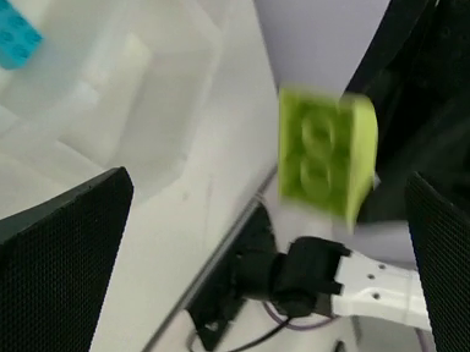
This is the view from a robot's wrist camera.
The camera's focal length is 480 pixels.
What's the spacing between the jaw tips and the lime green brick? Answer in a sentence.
The straight-line distance between the gripper tips and the lime green brick is 3 cm.
